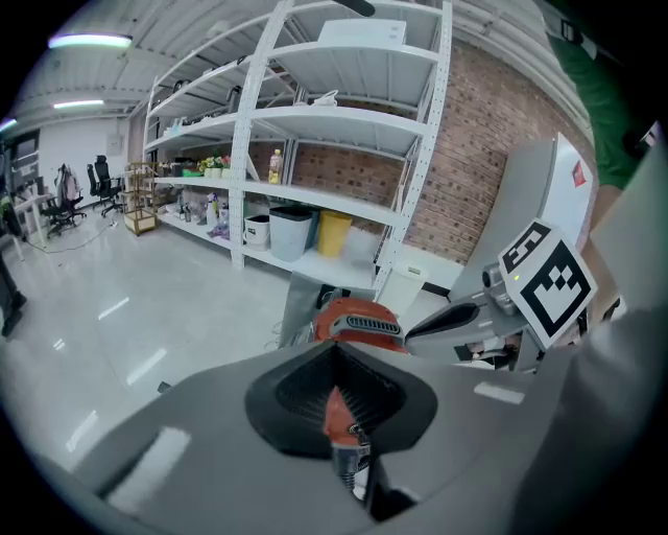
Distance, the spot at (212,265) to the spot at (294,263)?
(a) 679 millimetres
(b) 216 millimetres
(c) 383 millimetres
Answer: a
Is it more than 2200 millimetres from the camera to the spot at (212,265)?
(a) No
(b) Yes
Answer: a
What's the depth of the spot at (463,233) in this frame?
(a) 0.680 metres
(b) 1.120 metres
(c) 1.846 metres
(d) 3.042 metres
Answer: b
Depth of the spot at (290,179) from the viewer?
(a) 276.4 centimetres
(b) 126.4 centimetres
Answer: b
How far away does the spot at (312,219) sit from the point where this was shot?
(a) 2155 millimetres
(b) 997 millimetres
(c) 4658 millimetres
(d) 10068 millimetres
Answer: b
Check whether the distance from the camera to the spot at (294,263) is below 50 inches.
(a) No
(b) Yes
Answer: b
